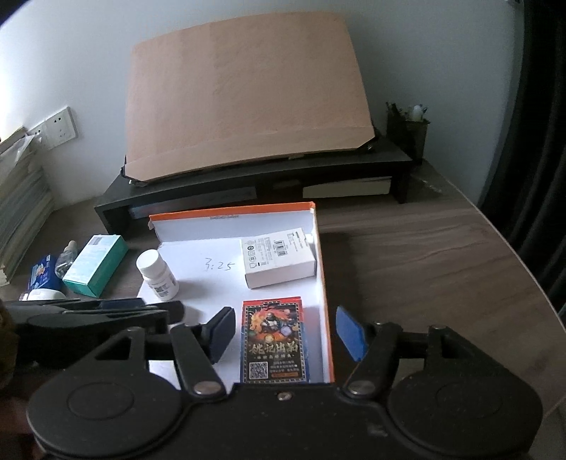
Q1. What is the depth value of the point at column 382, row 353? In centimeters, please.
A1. About 7 centimeters.

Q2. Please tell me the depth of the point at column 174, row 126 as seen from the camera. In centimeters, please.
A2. About 35 centimeters.

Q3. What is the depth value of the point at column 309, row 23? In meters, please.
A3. About 0.33 meters.

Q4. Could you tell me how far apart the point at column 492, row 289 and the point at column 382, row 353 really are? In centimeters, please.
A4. About 30 centimeters.

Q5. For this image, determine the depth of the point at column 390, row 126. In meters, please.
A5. About 0.48 meters.

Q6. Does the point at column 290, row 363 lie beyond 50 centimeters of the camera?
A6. No.

